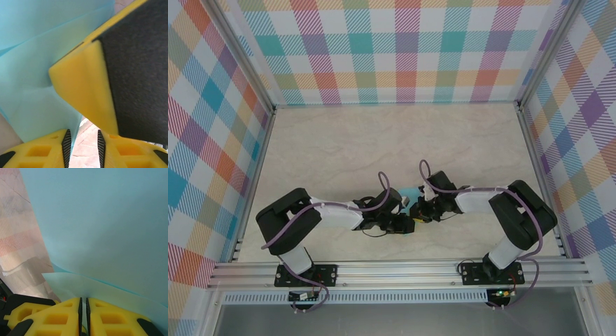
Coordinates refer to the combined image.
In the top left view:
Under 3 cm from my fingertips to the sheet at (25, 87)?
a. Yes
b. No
b
